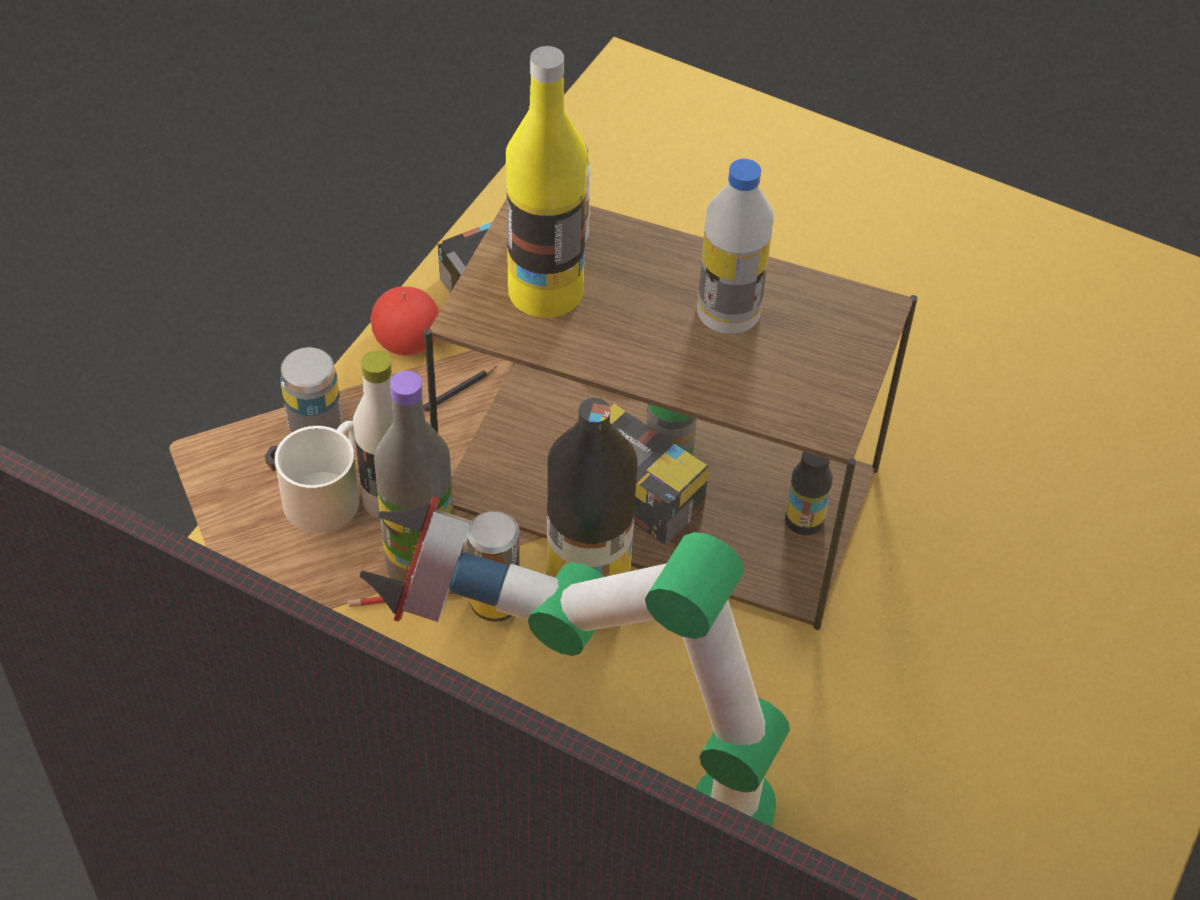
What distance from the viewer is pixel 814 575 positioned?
2.064 metres

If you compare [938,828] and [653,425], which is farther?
[653,425]

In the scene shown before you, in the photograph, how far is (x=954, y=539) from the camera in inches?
83.02

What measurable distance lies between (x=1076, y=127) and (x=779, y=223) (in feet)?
4.517

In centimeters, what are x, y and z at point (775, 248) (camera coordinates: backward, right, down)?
(-237.9, 21.8, -25.0)

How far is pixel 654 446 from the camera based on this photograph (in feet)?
6.802

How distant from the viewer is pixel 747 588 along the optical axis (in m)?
2.051

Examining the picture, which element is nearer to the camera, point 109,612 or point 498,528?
point 109,612

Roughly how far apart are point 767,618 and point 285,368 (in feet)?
1.946

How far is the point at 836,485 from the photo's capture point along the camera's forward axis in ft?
7.024

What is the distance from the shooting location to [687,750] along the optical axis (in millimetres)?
1936

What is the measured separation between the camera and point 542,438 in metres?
2.172

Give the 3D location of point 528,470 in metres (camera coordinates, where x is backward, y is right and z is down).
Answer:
(-2.143, -0.080, 0.023)

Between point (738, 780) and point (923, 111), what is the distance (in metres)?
2.105

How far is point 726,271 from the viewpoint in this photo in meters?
1.837

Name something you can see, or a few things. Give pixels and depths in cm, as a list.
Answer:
- bottle (409, 470): 189.2 cm

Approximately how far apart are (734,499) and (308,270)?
1386mm

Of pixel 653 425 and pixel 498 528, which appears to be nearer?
pixel 498 528
